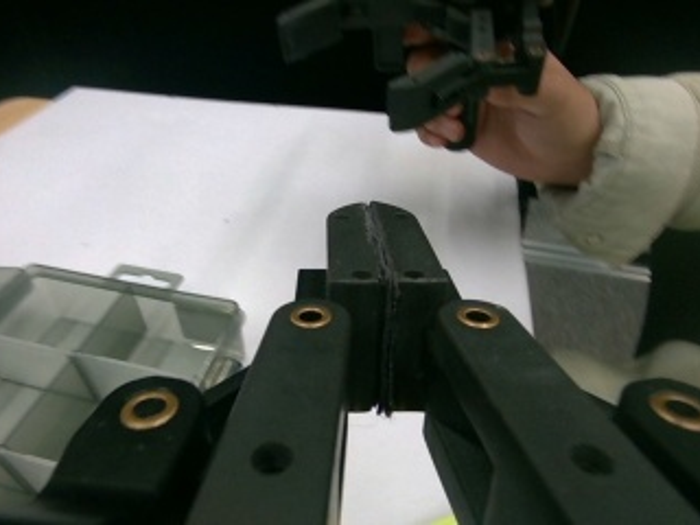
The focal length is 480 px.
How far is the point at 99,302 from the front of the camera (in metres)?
0.262

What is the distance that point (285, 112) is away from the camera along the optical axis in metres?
0.522

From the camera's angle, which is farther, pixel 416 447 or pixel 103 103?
pixel 103 103

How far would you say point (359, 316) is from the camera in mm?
85

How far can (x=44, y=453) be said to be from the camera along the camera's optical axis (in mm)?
206

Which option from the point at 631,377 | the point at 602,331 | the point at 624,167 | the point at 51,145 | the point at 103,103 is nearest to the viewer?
the point at 624,167

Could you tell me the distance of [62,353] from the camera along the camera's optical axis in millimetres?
216

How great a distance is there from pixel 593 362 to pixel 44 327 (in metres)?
0.387

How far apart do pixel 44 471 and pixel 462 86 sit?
23.7 centimetres

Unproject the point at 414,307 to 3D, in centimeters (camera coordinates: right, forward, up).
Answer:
(1.1, 8.4, -0.8)

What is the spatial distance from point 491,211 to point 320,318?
1.099 ft

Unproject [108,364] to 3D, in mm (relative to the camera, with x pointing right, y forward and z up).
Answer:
(-111, 213, -47)

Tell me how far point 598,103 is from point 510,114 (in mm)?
52

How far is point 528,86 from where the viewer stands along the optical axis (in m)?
0.217

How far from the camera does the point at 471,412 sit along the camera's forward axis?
0.065m

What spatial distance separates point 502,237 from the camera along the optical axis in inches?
14.19

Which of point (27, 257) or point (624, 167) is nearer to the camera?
point (624, 167)

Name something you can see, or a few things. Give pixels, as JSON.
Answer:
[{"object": "box", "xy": [36, 337]}]
